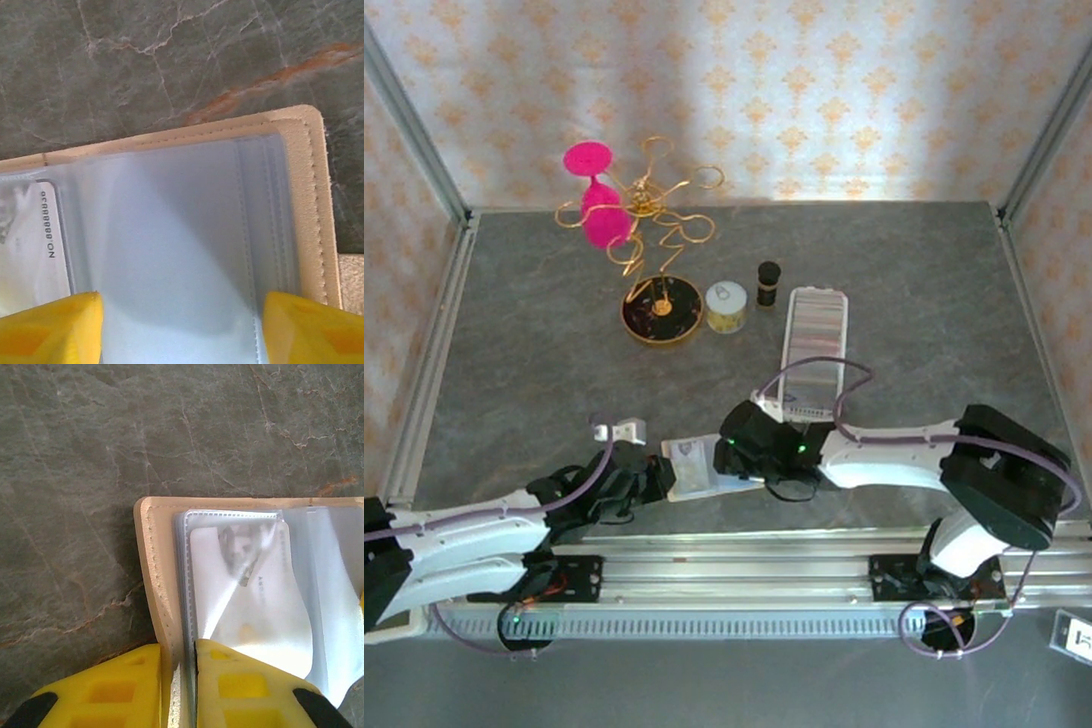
Give me the side offset to the whitish card at pixel column 14, row 247, measured from the fingertips. (in inches)
Answer: 3 inches left, more or less.
Which direction, left or right, aligns the end effector with the card holder at pixel column 305, row 197?
Answer: Right, that's it.
please estimate depth for the whitish card at pixel column 14, row 247
(in inches)
Answer: Depth: 5 inches.
